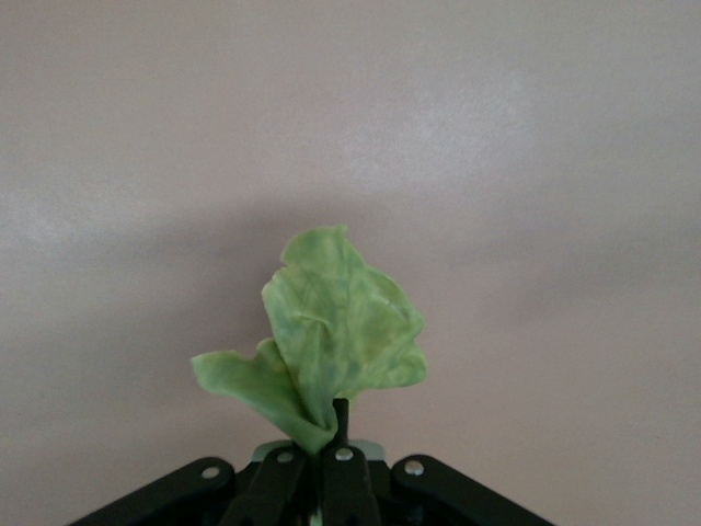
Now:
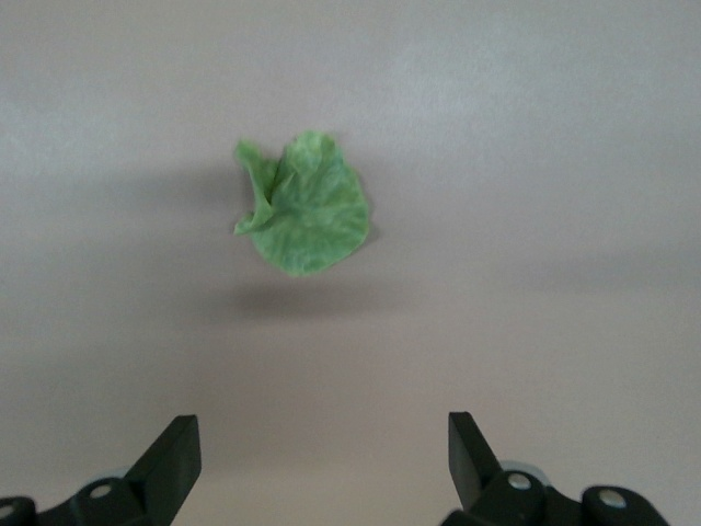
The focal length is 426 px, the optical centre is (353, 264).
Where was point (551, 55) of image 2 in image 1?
[578, 113]
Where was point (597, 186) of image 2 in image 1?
[645, 235]
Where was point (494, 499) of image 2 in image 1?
on the gripper
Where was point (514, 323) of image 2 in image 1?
[578, 385]
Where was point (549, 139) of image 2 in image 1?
[588, 195]
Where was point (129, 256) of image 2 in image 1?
[169, 366]
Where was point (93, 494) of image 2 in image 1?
on the gripper
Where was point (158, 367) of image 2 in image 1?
hidden
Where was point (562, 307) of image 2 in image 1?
[627, 362]
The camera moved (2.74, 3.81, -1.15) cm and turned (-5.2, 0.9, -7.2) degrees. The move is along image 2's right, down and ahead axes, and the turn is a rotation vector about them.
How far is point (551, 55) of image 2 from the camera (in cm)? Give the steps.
Match in image 1: (578, 113)
Lens distortion: small
Without the rotation = (578, 113) rotated by (5.2, -0.9, 7.2) degrees = (597, 100)
Shift in x = 597 - 551 = 46 px
Pixels from centre = 597 - 353 = 244 px
Depth = (focal length * move right - pixels from centre * move ahead) / shift = (426 * 2.74 - 244 * (-1.15)) / 46 = (1167.24 - (-280.6)) / 46 = 1447.84 / 46 = 31.5 cm
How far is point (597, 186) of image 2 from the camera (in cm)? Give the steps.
Match in image 1: (645, 235)
Lens distortion: small
Without the rotation = (645, 235) rotated by (5.2, -0.9, 7.2) degrees = (641, 233)
Shift in y = 233 - 186 = 47 px
Pixels from centre = 233 - 264 = -31 px
Depth = (focal length * move down - pixels from centre * move ahead) / shift = (426 * 3.81 - (-31) * (-1.15)) / 47 = (1623.06 - 35.65) / 47 = 1587.41 / 47 = 33.8 cm
